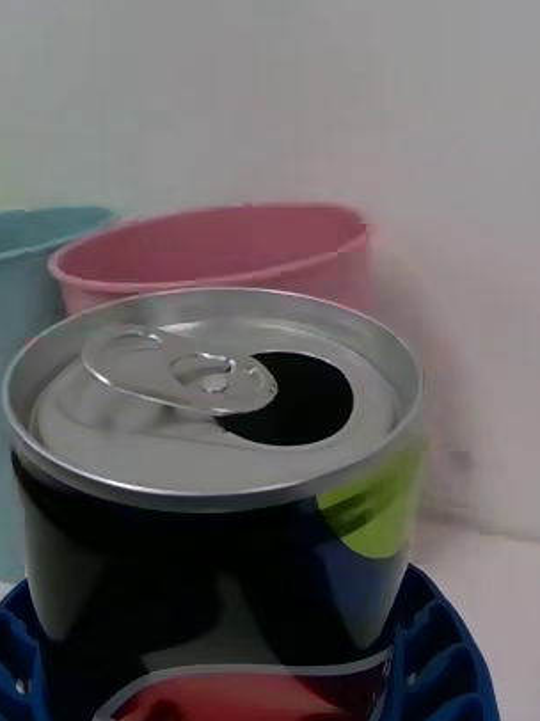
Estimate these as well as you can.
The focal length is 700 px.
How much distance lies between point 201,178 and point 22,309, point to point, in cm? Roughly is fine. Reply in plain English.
15 cm or so.
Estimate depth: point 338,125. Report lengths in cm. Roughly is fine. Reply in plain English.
The depth is 41 cm.
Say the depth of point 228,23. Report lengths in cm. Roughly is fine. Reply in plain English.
Point 228,23 sits about 41 cm away.
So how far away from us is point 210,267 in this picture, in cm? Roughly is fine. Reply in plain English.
Point 210,267 sits about 43 cm away.
